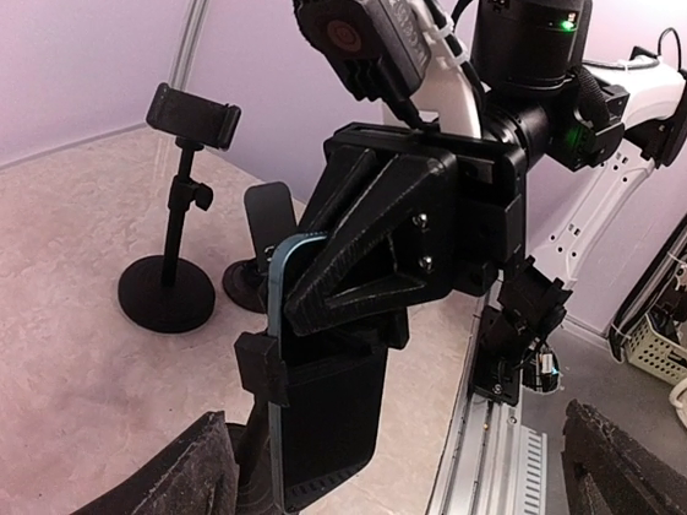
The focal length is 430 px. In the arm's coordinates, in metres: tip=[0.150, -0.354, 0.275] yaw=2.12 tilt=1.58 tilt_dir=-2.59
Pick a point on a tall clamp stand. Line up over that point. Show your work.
Tall clamp stand: at (167, 293)
Spot straight below the gripper: below the picture
Gap right in the picture ≈ -0.166 m
Gap up in the picture ≈ 0.283 m
Picture right, in the arm's axes = (cos(yaw), sin(yaw)) = (cos(2.12), sin(2.12)) = (-0.522, 0.853)
Picture up, in the arm's axes = (-sin(yaw), cos(yaw)) = (-0.853, -0.522)
Move = gap right × picture right + gap up × picture up = -0.166 × (-0.522, 0.853) + 0.283 × (-0.853, -0.522) = (-0.155, -0.289) m
New position = tip + move = (0.150, -0.354) + (-0.155, -0.289) = (-0.005, -0.643) m
Length of the move = √((-0.155)² + (-0.289)²) = 0.328 m
Lined up already (within 0.02 m)? 0.328 ≥ 0.02, so no
